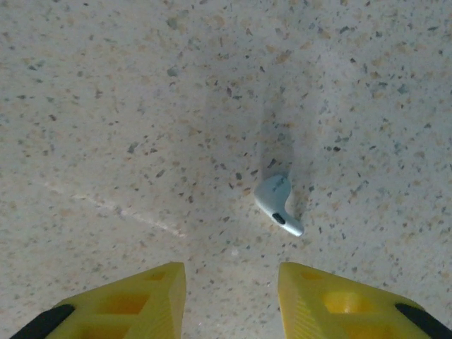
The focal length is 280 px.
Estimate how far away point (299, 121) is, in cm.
11.4
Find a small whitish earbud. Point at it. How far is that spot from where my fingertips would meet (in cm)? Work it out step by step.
Where the fingertips would meet: at (231, 275), depth ≈ 9.3 cm
Small whitish earbud: at (272, 193), depth ≈ 11.2 cm
Forward = object depth - fingertip depth = 11.2 - 9.3 = 1.9 cm
Right of the fingertips ≈ 1.7 cm
Down from the fingertips ≈ -2.6 cm
Distance = √(forward² + right² + down²) = √(1.9² + 1.7² + (-2.6)²) = 3.6 cm
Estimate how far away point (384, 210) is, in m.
0.127
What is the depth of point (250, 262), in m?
0.139
